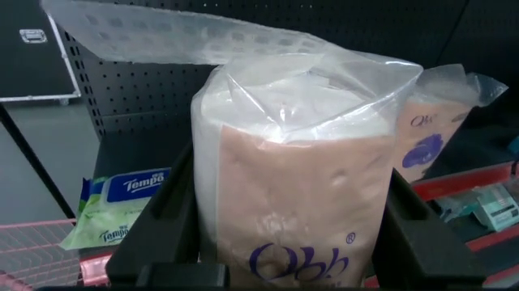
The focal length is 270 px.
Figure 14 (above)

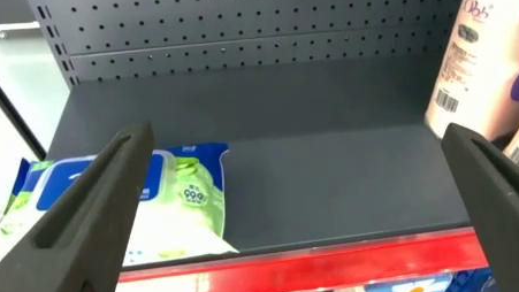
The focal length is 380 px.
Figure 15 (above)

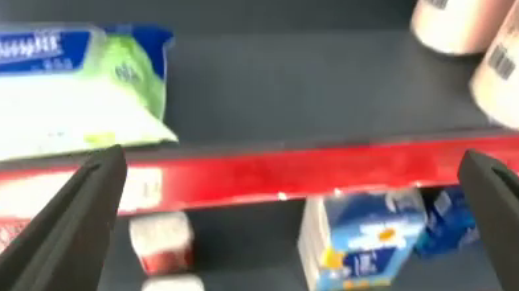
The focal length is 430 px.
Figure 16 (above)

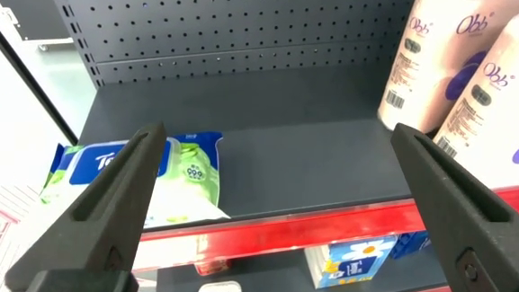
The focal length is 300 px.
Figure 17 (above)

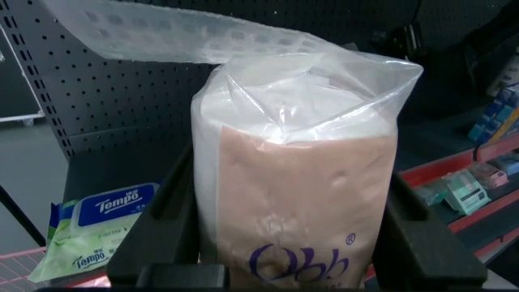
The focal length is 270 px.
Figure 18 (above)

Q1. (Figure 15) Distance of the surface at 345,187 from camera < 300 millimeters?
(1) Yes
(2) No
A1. 2

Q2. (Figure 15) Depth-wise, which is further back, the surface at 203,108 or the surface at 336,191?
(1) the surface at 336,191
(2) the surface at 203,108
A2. 2

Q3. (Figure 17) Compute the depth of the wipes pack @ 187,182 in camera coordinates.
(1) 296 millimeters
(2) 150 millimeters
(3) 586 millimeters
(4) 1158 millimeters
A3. 1

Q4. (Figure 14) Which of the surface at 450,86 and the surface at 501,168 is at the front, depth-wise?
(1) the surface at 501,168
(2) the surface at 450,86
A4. 2

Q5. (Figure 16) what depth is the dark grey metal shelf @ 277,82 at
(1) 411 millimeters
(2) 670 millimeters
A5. 1

